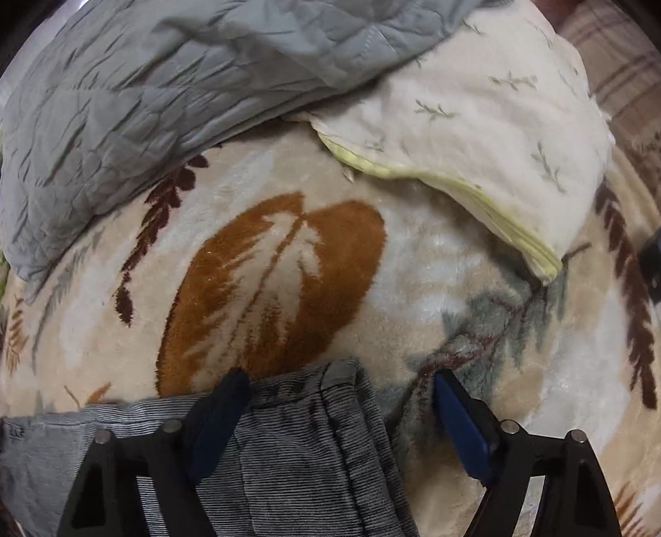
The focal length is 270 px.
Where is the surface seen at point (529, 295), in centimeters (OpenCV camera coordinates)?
(9.1, 1.0, 9.9)

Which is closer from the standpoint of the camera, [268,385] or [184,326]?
[268,385]

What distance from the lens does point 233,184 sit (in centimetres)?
17.5

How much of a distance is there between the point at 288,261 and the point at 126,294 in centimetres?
12.9

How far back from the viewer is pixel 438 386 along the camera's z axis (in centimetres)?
8.8

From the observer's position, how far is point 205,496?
0.256ft

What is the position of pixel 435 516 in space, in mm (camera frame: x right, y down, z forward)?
(40, 93, 63)

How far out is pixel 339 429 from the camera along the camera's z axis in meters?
0.088

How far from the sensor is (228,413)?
0.079 m

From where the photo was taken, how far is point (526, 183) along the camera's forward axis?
89 mm

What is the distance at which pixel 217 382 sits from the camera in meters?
0.116

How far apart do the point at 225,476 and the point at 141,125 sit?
215mm

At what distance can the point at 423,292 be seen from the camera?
4.57 inches

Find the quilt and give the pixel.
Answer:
[135, 97]

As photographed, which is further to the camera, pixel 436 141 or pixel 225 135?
pixel 225 135

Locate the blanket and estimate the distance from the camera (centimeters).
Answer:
(442, 268), 11.8 centimeters

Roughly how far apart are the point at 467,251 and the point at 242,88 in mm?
162

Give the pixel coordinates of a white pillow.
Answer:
(486,132)

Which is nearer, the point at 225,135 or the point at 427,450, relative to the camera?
the point at 427,450

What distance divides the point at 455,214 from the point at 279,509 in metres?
0.159
